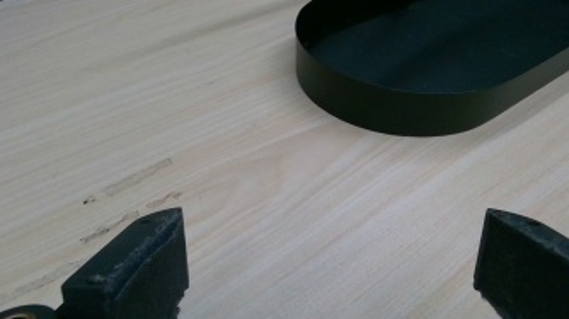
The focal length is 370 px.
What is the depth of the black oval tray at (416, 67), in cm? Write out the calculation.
Physical size ≈ 19.5 cm
Edges: (297, 68), (568, 68)
Size in the image = 568 - 297 = 271 px
Depth = focal length × physical size / size in the image = 370 × 19.5 / 271 = 26.6 cm
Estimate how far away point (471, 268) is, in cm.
17.5
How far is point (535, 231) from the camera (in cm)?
8.0
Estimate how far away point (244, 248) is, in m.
0.183
